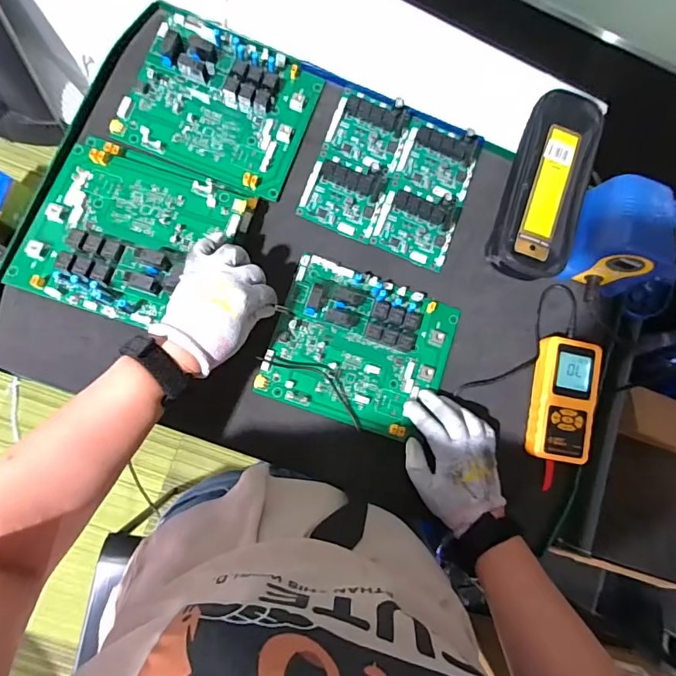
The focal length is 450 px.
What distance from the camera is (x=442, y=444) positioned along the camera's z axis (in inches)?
18.27

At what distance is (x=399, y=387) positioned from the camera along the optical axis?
516 mm

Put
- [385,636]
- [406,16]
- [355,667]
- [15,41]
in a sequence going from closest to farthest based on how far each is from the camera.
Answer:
[355,667] < [385,636] < [406,16] < [15,41]

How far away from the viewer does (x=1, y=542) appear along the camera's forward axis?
29.7 centimetres

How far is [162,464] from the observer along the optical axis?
125.3cm

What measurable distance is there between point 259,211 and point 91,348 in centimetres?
24.1

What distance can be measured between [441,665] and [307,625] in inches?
2.82

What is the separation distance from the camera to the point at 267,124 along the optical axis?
21.00 inches

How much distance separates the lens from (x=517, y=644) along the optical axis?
386mm

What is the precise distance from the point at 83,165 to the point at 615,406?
0.702 m

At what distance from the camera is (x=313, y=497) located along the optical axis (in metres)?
0.408

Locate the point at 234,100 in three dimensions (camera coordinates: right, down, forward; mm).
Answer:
(-123, -284, 535)

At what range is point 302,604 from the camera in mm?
243

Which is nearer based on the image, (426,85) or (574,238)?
(574,238)

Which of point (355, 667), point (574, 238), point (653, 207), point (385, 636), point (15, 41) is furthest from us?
point (15, 41)

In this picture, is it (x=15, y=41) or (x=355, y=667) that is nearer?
(x=355, y=667)

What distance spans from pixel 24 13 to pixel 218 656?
4.492 ft

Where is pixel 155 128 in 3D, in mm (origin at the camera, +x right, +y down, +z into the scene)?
(-211, -243, 519)

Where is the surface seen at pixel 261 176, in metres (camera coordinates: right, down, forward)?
(-0.090, -0.191, 0.526)

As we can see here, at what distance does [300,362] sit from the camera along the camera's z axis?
1.654 feet

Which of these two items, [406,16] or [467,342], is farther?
[406,16]

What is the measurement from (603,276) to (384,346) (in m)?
0.276

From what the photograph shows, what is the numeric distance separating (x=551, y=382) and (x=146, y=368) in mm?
430
